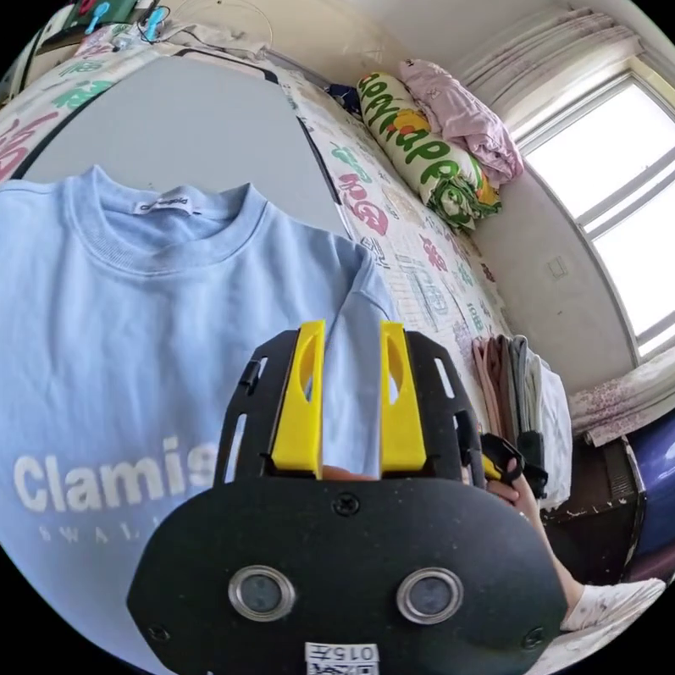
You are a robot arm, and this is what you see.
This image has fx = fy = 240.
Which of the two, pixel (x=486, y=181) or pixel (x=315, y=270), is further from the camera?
pixel (x=486, y=181)

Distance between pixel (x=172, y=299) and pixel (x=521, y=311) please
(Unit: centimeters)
163.1

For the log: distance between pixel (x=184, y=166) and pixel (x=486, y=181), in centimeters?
146.7

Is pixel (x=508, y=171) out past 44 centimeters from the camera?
yes

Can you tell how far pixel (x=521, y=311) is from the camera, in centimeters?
118.9

